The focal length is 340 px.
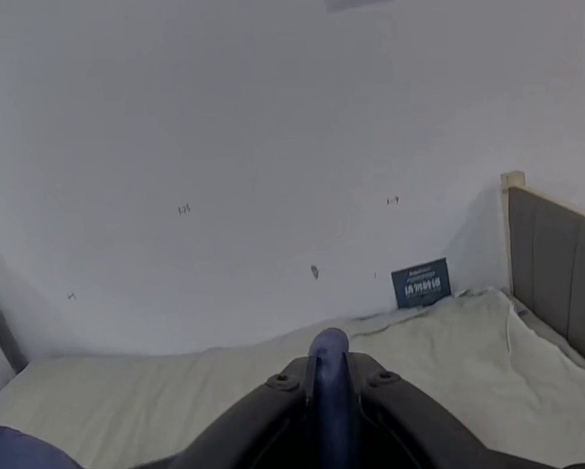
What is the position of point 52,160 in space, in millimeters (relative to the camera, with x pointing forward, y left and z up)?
(1020, 876, 247)

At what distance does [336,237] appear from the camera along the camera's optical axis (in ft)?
3.228

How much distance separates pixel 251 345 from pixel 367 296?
0.413m

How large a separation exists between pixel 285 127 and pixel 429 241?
0.537 metres

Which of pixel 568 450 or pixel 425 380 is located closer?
pixel 568 450

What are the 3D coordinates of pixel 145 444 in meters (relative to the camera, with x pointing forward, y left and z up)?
(0.701, 0.379, -0.522)

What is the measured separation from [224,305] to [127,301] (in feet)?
1.266

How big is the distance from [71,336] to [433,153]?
1566mm

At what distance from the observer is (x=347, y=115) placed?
877 mm

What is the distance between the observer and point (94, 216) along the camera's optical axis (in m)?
1.061

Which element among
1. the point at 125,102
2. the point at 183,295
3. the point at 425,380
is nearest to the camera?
the point at 425,380

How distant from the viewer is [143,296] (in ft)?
3.694

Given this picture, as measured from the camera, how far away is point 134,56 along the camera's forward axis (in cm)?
88.4

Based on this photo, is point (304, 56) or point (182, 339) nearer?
point (304, 56)

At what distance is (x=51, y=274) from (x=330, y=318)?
1.114 meters

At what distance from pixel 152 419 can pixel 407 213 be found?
92.4 centimetres

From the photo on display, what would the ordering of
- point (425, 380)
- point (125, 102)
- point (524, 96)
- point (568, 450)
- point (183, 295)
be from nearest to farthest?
point (568, 450), point (425, 380), point (524, 96), point (125, 102), point (183, 295)

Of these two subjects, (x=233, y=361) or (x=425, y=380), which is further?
(x=233, y=361)

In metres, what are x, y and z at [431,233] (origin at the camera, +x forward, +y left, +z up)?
(0.947, -0.409, 0.001)

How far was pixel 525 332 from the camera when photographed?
0.630m

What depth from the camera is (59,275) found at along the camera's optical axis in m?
1.164

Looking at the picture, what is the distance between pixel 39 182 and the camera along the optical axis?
1.055 metres

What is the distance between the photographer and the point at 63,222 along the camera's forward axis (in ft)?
3.566
